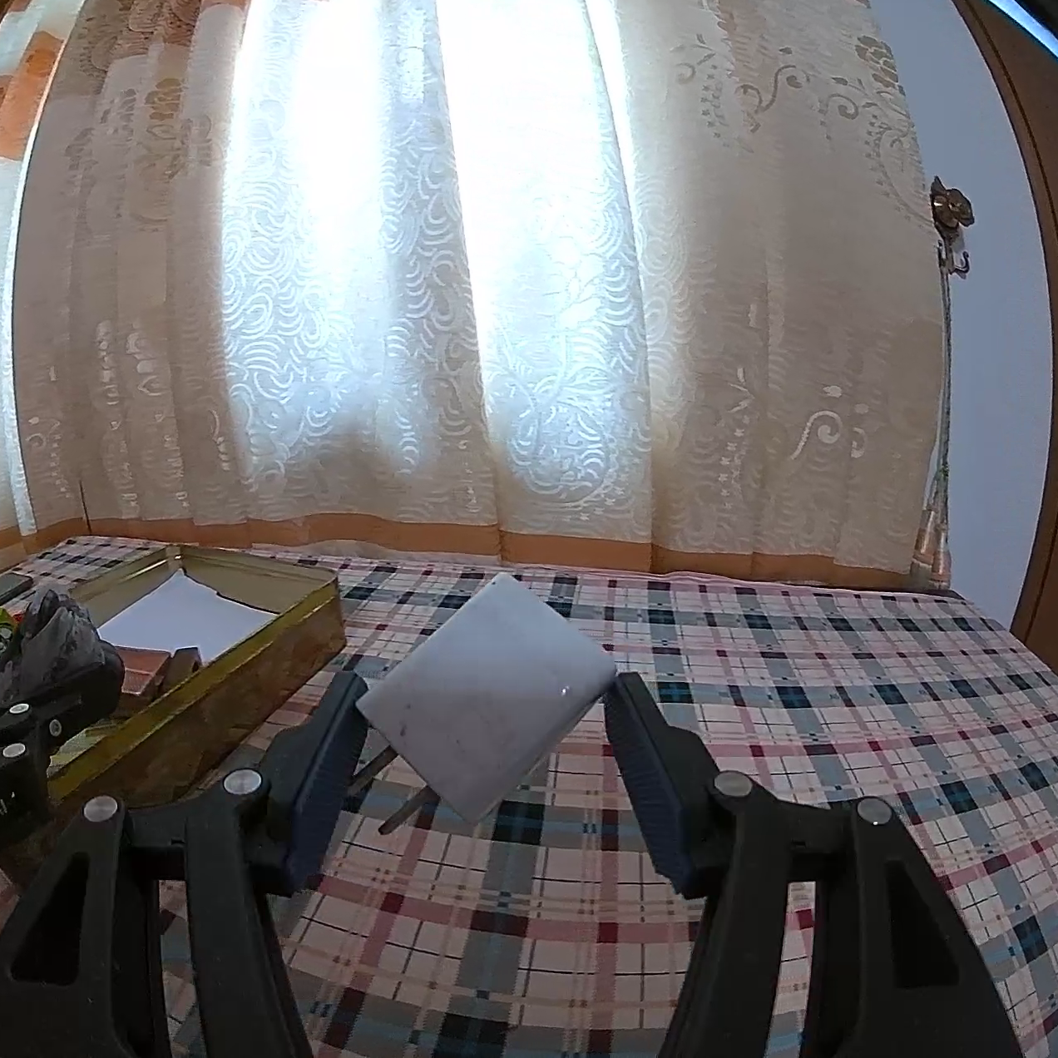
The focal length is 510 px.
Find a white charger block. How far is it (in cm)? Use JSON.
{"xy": [485, 699], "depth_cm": 10.4}
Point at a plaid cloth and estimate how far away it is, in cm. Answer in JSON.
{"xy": [531, 931], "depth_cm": 14.8}
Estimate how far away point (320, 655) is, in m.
0.318
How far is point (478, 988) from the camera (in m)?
0.125
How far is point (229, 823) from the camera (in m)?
0.061
